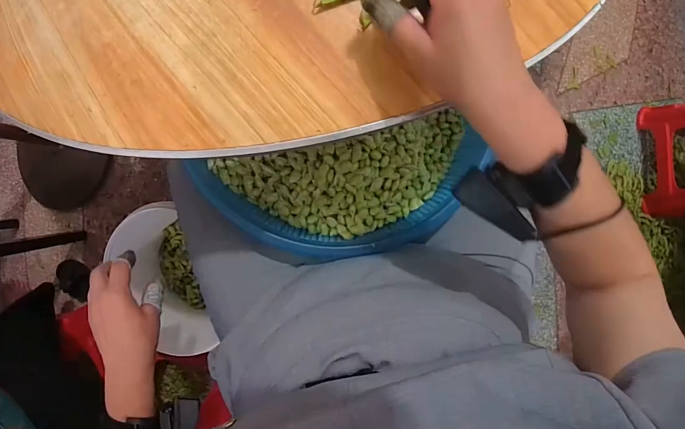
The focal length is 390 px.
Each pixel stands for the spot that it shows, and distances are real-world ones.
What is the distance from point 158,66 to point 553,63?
1.184 meters

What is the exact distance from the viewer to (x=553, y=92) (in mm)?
1039

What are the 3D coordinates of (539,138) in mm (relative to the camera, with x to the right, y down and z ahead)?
(125, -44, 217)

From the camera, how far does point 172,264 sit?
923 millimetres

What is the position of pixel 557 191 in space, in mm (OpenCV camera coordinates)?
(145, -11, 232)

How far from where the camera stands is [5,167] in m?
1.011

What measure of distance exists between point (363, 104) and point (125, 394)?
1.135ft

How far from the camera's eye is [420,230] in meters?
0.471

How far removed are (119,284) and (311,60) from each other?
0.291m

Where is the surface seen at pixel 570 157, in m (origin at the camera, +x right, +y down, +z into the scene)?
(0.152, -0.033, 0.221)

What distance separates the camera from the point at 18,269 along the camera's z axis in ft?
3.477

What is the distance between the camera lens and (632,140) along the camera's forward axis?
1.062 m

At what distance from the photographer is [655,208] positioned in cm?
98.9

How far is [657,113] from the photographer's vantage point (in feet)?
3.266

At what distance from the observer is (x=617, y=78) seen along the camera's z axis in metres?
1.053

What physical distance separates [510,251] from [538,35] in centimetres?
28.6
